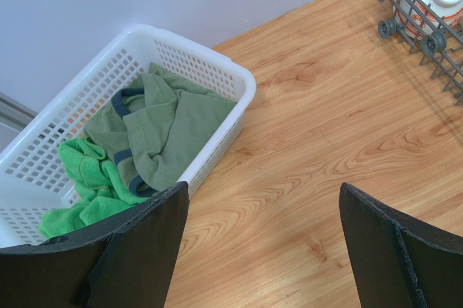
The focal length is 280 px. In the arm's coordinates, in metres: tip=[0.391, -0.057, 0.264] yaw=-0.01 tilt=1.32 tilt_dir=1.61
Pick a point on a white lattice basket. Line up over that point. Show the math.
White lattice basket: at (29, 185)
Where the gripper would land: (300, 250)
Error right in the image ≈ -0.397 m
Error up in the image ≈ 0.087 m
Image right, in the arm's axes = (cos(yaw), sin(yaw)) = (cos(-0.01), sin(-0.01)) = (1.000, -0.010)
Image up, in the arm's axes = (-sin(yaw), cos(yaw)) = (0.010, 1.000)
Move = error right × image right + error up × image up = -0.397 × (1.000, -0.010) + 0.087 × (0.010, 1.000) = (-0.396, 0.091) m
Goal = tip + move = (0.391, -0.057) + (-0.396, 0.091) = (-0.005, 0.034) m
Length of the move = √((-0.396)² + 0.091²) = 0.406 m
Already lined up (within 0.02 m)? 0.406 ≥ 0.02, so no
